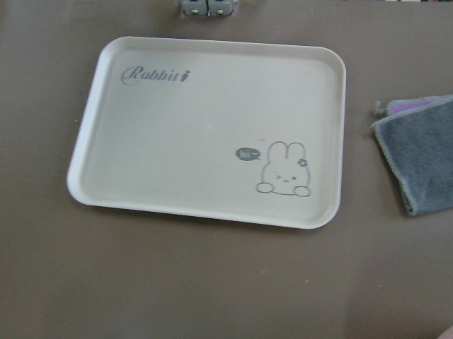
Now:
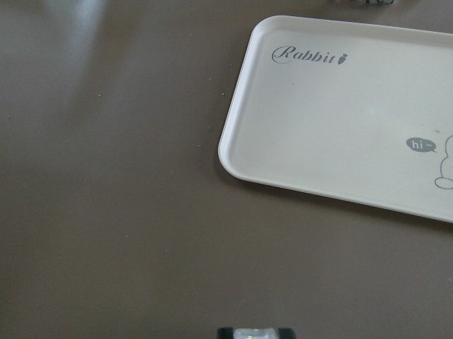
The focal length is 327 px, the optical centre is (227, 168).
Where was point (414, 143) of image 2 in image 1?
[242, 152]
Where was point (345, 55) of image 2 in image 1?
[187, 72]
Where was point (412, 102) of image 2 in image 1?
[243, 113]
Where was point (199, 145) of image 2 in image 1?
[55, 173]
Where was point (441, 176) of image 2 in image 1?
[262, 181]
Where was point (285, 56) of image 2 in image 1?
[134, 76]
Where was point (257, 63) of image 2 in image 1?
[107, 87]
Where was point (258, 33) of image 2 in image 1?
[107, 56]
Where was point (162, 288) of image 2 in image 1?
[26, 310]
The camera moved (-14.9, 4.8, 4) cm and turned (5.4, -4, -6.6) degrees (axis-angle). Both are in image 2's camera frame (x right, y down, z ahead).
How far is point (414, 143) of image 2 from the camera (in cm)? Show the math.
Match in image 1: (242, 152)
Lens distortion: small
Corrected for the turn = (242, 152) rotated by (-5.4, 4, 6.6) degrees = (265, 186)
Disparity in x = 265 - 414 = -149 px
Pixels from centre = 265 - 227 = 38 px
Depth = (focal length * move right - pixels from centre * move ahead) / disparity = (327 * (-14.9) - 38 * 4) / (-149) = (-4872.3 - 152) / (-149) = -5024.3 / (-149) = 33.7 cm
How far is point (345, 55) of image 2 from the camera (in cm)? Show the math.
Match in image 1: (187, 72)
Lens distortion: small
Corrected for the turn = (187, 72) rotated by (-5.4, 4, 6.6) degrees = (220, 102)
Disparity in x = 220 - 345 = -125 px
Pixels from centre = 220 - 227 = -7 px
Depth = (focal length * move right - pixels from centre * move ahead) / disparity = (327 * (-14.9) - (-7) * 4) / (-125) = (-4872.3 - (-28)) / (-125) = -4844.3 / (-125) = 38.8 cm
